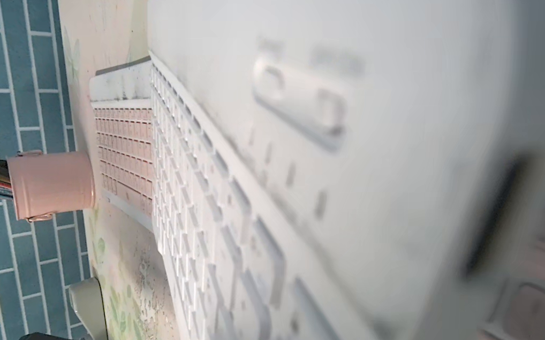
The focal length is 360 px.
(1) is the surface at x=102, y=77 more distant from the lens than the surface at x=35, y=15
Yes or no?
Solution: no
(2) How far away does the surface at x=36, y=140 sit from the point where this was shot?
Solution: 24.2 inches
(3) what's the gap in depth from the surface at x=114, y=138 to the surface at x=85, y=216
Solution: 7.9 inches
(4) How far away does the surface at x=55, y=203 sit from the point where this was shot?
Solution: 19.3 inches
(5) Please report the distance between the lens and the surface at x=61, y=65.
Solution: 24.8 inches
